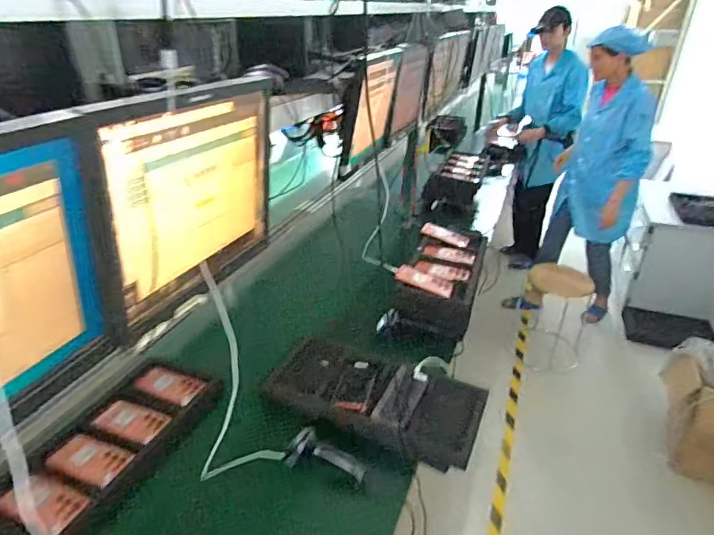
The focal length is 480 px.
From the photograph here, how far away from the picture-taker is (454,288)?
1442 millimetres

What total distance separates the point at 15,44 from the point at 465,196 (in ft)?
5.822

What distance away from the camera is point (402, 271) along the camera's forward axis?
56.94 inches

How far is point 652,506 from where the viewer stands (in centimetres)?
178.0

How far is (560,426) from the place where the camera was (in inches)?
78.58

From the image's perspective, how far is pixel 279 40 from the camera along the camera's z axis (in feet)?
3.761

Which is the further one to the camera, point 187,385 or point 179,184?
point 187,385

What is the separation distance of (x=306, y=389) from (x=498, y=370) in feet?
4.287

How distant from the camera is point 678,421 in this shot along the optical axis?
1.654 m

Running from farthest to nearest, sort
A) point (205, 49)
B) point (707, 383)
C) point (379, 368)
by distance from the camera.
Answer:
point (707, 383) > point (379, 368) > point (205, 49)

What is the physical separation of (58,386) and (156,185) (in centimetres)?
26.9

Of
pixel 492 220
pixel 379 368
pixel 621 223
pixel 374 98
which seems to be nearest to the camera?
pixel 379 368

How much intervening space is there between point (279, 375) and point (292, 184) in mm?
882

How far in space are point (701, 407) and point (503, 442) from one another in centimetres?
68.6

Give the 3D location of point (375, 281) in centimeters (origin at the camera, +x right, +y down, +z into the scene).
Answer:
(5.4, 4.1, 143.5)

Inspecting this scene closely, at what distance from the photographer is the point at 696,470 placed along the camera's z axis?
162.0 centimetres

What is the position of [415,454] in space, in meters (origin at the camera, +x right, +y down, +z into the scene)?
(0.124, 0.398, 1.030)

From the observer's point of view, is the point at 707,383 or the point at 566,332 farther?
the point at 566,332

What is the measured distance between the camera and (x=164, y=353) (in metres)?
1.343

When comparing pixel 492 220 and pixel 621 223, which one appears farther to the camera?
pixel 492 220

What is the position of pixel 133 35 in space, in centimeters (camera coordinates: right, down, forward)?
(-32.8, -34.1, 71.0)

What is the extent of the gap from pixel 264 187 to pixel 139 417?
2.033 ft

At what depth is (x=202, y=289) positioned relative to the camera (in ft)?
2.514
